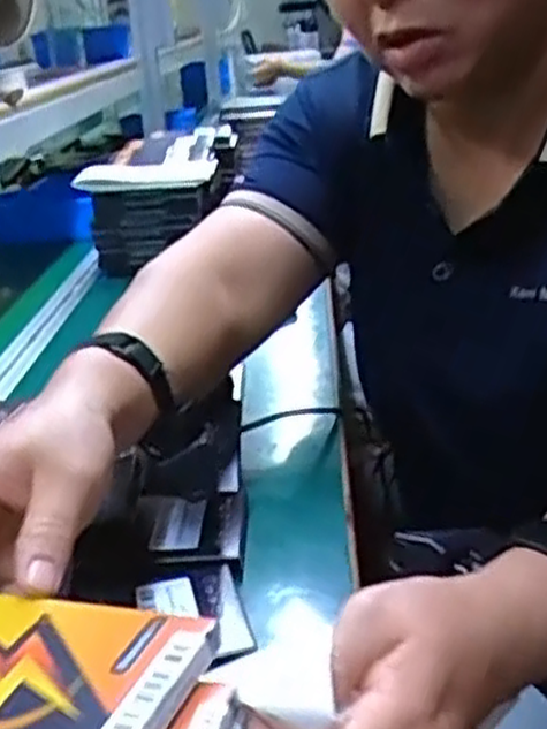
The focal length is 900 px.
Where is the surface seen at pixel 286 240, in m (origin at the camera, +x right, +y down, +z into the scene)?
(0.009, -0.090, 0.663)

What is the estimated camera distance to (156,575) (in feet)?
1.710

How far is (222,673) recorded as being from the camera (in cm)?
35.1

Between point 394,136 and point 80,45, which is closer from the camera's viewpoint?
point 394,136

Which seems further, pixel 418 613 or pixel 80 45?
pixel 80 45

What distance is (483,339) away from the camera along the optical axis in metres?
0.683

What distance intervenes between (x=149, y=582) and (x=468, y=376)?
0.992 ft

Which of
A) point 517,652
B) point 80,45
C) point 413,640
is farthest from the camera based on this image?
point 80,45

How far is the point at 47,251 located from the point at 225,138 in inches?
12.60

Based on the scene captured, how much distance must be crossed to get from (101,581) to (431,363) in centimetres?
31.5

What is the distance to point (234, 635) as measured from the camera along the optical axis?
1.492 feet

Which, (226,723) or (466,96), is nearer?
(226,723)

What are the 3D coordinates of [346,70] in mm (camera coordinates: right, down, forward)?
(56, -228, 720)

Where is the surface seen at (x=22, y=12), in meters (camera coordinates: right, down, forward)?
(-0.304, -0.425, 1.099)

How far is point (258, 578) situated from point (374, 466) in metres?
0.629

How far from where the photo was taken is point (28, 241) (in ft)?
4.548

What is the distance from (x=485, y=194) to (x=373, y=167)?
10.8cm

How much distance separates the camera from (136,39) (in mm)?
1702

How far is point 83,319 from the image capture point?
1.163m

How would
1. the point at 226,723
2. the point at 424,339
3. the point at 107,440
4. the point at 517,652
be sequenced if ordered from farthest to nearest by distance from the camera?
1. the point at 424,339
2. the point at 107,440
3. the point at 517,652
4. the point at 226,723

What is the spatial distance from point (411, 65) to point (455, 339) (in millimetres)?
205

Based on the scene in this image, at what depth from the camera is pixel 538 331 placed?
2.119 ft

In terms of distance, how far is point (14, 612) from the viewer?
34.0 cm
